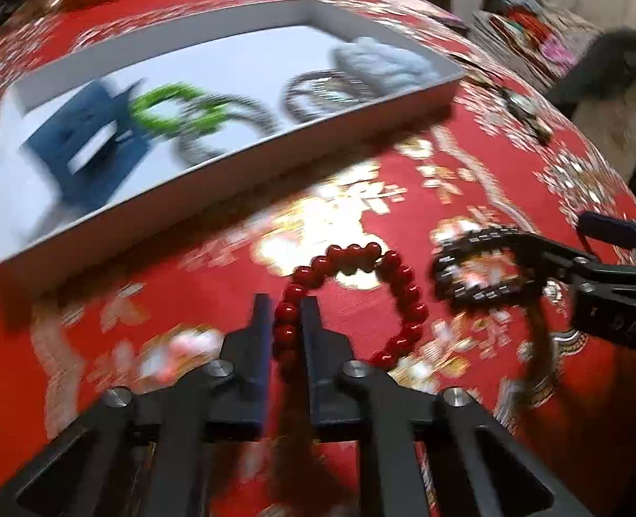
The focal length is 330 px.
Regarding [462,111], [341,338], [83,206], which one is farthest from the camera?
[462,111]

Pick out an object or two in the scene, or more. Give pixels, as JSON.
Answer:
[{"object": "red bead bracelet", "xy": [398, 286]}]

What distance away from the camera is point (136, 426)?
6.2 centimetres

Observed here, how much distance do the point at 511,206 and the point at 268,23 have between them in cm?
30.0

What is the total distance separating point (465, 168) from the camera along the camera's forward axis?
0.668 ft

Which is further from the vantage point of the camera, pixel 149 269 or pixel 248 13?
pixel 248 13

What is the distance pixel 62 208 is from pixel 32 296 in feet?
0.181

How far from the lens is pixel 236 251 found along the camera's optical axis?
0.478 feet

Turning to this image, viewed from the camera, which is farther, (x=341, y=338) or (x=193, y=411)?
(x=341, y=338)

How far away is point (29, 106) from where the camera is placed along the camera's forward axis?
178mm

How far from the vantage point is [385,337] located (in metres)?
0.135

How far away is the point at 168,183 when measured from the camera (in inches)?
4.73

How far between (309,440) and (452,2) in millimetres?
3858

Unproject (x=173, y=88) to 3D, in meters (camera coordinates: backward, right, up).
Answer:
(-0.191, -0.100, 0.118)

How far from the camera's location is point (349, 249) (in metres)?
0.150

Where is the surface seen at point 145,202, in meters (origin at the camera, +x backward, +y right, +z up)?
(-0.120, -0.070, 0.022)

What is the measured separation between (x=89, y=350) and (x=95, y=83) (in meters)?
0.136

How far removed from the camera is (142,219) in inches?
4.97
